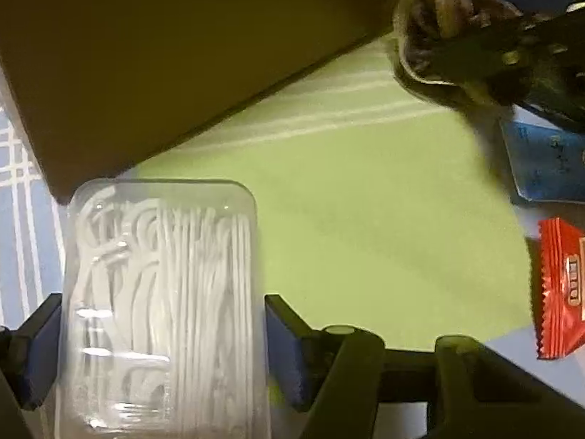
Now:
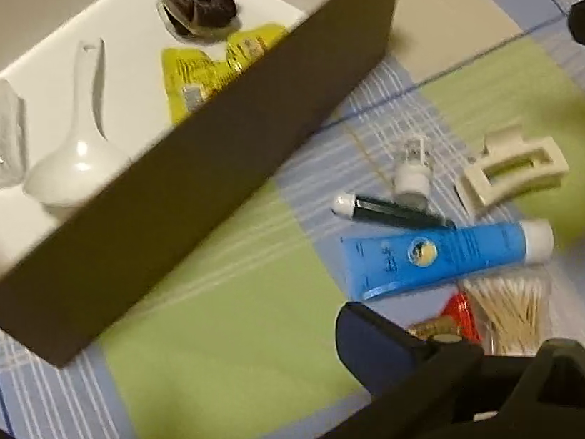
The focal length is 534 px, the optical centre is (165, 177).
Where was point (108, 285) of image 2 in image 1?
[197, 54]
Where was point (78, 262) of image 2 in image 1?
out of view
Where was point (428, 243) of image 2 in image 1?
out of view
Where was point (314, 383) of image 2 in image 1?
[466, 305]
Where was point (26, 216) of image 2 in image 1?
out of view
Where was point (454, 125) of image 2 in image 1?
out of view
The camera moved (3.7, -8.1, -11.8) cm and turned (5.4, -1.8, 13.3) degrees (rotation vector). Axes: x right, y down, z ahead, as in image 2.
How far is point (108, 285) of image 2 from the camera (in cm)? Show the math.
Match in image 1: (197, 54)
Lens distortion: small
With the camera's turn undone = (197, 54) rotated by (-5.4, 1.8, -13.3) degrees = (190, 100)
Shift in y = 100 - 285 = -185 px
Pixels from centre = 100 - 177 = -77 px
Depth = (focal length · move down - pixels from centre · move ahead) / shift = (534 · (-8.1) - (-77) · (-11.8)) / (-185) = (-4325.4 - 908.6) / (-185) = -5234 / (-185) = 28.3 cm
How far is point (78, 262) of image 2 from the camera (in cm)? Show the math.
Match in image 1: out of view, so can't triangulate
Depth ≈ 24.2 cm
